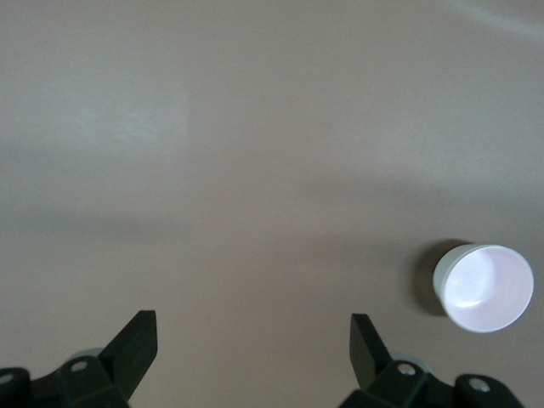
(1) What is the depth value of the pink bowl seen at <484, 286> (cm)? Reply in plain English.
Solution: The pink bowl seen at <484, 286> appears at a camera distance of 46.1 centimeters.
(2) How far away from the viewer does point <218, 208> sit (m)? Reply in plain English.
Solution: Looking through the camera, point <218, 208> is about 0.452 meters away.
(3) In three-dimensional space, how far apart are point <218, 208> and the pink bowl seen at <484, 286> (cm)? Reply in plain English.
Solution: Going straight from point <218, 208> to the pink bowl seen at <484, 286> covers 38.9 centimeters.
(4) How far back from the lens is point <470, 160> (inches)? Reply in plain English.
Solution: Measured from the camera, point <470, 160> is 17.8 inches away.
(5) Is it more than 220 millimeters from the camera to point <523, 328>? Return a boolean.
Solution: true
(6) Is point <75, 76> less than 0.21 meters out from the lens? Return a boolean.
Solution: false
